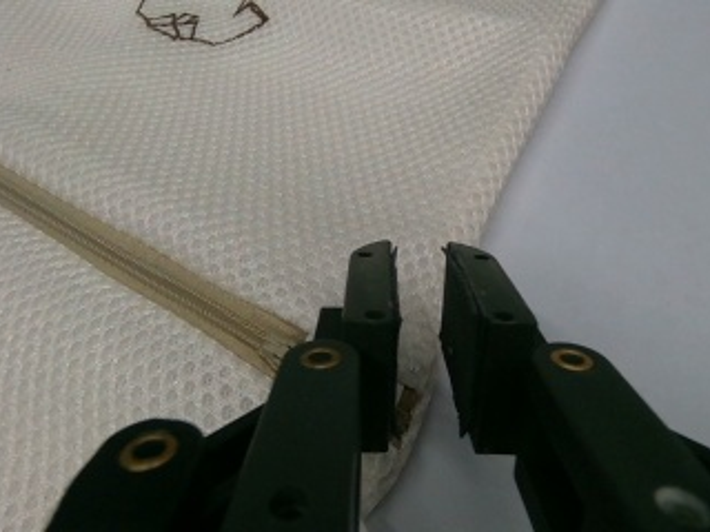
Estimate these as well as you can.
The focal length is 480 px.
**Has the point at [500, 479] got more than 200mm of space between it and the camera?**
no

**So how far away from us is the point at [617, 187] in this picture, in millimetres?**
Somewhere near 145mm.

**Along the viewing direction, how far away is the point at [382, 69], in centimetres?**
Estimated at 18.8cm.

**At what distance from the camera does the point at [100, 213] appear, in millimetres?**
It's about 150mm away.

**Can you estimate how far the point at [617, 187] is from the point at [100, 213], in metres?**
Looks like 0.159m.

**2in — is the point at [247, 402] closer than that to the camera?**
no

